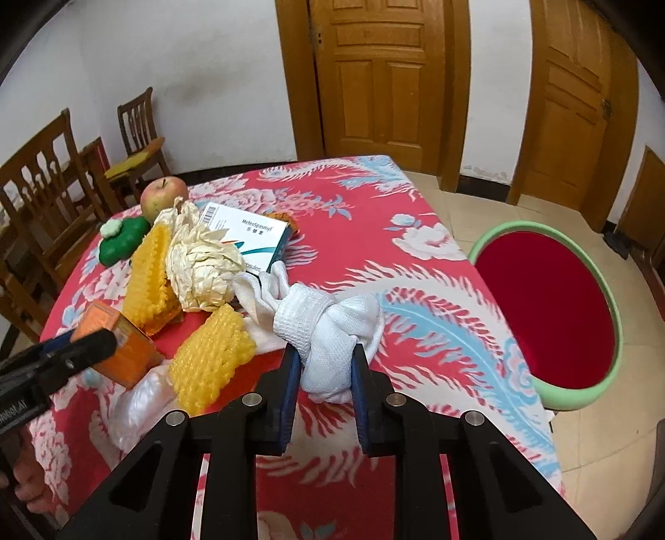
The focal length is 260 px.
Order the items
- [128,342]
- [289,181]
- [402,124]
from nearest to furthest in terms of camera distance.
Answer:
[128,342] < [289,181] < [402,124]

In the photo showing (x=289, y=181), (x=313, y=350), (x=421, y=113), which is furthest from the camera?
(x=421, y=113)

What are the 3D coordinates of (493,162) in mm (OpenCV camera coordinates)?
(948, -697, 1117)

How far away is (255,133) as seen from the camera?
136.6 cm

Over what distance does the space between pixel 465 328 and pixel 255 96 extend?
1.598 m

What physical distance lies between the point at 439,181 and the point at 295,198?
1.380 meters

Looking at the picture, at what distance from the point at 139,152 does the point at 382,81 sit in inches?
65.47

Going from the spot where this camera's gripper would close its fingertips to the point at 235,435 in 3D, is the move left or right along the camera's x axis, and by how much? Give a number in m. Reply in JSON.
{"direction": "left", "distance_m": 0.026}

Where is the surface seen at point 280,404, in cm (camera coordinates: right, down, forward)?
(-1.5, 3.9, 7.7)

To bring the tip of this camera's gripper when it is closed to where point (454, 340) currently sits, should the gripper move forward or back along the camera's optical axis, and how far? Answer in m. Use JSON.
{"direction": "forward", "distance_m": 0.030}

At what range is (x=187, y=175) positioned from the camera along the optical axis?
168.5 centimetres

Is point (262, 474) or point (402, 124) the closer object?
point (262, 474)

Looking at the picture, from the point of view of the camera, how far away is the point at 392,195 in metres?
0.291

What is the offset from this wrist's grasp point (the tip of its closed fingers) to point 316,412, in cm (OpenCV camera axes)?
(-0.7, 3.9, 1.0)

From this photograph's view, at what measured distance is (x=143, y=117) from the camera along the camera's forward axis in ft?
3.823

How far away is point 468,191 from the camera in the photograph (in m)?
1.302

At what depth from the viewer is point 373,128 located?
1.413 metres

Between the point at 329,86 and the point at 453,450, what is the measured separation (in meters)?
1.774

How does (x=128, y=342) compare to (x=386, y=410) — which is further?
(x=128, y=342)

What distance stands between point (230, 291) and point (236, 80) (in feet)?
5.204

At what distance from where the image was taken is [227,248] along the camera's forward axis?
0.176 meters

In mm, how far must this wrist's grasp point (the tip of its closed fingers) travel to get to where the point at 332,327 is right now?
27

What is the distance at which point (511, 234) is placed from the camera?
0.884 feet

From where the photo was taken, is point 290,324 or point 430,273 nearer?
point 290,324

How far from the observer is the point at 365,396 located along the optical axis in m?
0.081

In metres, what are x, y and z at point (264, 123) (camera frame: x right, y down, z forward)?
(-0.377, -0.976, 1.302)

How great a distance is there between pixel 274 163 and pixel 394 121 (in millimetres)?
820
